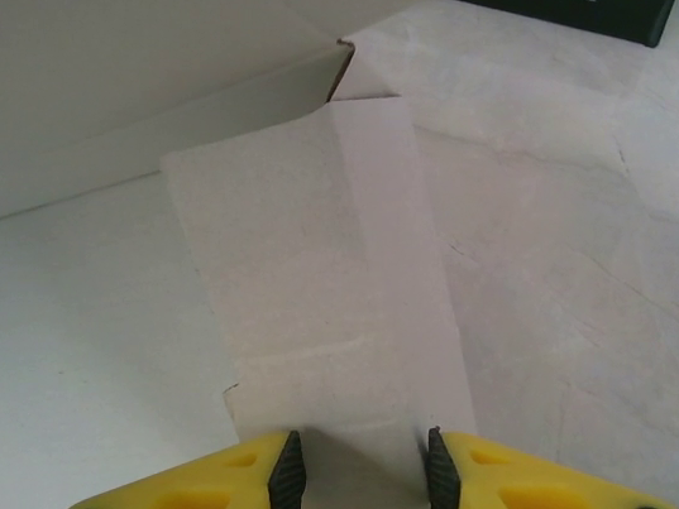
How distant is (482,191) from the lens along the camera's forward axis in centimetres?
26.7

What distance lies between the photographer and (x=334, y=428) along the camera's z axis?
9.3 centimetres

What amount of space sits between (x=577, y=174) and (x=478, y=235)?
70 millimetres

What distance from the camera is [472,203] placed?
262mm

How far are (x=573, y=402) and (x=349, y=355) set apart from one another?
15.1 cm

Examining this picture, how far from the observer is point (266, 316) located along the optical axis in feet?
0.304

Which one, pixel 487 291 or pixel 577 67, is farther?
pixel 577 67

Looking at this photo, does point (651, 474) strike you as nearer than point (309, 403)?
No

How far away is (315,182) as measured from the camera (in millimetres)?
88

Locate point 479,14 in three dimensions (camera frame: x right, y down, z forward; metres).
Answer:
(0.101, -0.172, 0.357)

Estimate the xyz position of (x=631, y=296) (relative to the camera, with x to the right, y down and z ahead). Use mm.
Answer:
(136, 19, 225)

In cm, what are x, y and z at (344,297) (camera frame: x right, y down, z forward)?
(0.1, 0.8, 9.1)

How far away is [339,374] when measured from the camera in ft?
0.302

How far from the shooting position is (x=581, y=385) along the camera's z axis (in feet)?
0.668

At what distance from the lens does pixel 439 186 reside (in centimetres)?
27.1

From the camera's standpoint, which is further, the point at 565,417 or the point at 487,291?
the point at 487,291

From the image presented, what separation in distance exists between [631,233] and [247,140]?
226mm

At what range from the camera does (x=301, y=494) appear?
9.4 cm

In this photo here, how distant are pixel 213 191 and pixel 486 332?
0.164 m

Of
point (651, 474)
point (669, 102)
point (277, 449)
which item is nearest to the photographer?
point (277, 449)

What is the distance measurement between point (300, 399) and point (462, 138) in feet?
0.762

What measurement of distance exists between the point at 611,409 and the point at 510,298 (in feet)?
0.205

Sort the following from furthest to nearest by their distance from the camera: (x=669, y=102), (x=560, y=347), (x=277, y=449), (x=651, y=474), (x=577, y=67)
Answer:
(x=577, y=67) → (x=669, y=102) → (x=560, y=347) → (x=651, y=474) → (x=277, y=449)
